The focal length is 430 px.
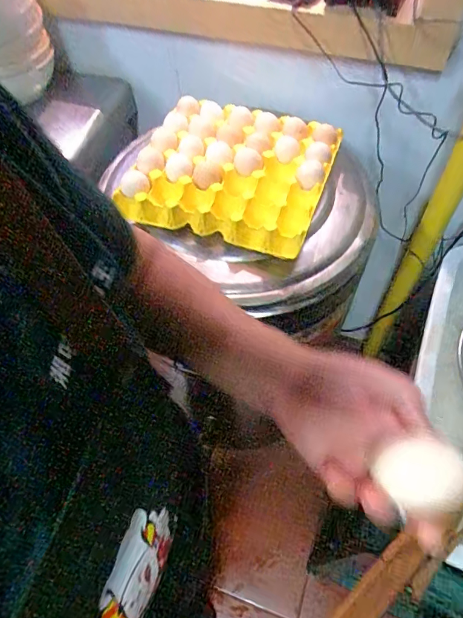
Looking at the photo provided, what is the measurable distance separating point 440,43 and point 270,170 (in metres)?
0.38

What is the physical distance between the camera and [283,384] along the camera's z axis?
31.5cm

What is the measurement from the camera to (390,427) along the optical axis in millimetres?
275

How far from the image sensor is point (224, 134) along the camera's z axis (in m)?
0.70

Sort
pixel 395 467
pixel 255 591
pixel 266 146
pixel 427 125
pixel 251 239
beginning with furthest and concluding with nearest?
pixel 255 591 → pixel 427 125 → pixel 266 146 → pixel 251 239 → pixel 395 467

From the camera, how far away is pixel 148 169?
0.67 m

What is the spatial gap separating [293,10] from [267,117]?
0.490ft

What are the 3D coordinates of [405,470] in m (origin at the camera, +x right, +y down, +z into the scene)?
(0.106, 0.098, 0.260)

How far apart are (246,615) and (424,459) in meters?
1.09

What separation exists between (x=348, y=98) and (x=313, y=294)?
17.54 inches

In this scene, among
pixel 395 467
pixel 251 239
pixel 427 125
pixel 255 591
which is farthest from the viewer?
pixel 255 591

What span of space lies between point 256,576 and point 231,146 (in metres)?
1.06

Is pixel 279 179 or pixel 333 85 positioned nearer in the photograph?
pixel 279 179

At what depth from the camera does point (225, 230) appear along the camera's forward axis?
2.037 feet

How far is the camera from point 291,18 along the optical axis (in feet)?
2.12

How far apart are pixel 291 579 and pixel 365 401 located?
1038 millimetres

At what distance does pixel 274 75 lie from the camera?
1021mm

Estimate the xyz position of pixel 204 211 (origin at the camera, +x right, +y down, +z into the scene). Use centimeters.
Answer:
(-3.9, -14.3, 62.8)

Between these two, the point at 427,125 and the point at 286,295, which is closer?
the point at 286,295

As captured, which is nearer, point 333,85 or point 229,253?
point 229,253

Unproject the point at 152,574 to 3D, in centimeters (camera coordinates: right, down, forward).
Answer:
(-5.7, 19.0, 30.7)

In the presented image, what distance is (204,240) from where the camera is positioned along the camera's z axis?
63.1cm

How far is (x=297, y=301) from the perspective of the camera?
0.62 metres
